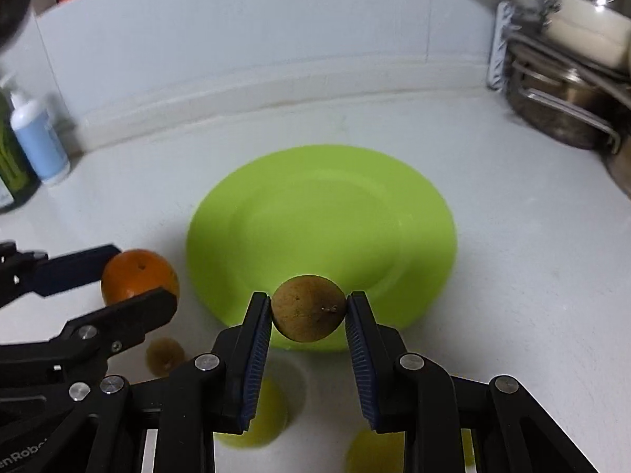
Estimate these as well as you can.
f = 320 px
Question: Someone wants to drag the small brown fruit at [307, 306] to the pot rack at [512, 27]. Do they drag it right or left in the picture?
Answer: right

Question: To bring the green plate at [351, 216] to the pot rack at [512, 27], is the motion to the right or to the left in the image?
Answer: right

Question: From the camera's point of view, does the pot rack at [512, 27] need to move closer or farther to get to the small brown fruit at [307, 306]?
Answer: closer

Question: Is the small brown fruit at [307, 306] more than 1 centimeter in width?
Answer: yes

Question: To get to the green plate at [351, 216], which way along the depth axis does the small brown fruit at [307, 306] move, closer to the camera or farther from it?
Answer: farther

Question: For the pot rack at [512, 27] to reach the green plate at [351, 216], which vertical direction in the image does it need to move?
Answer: down

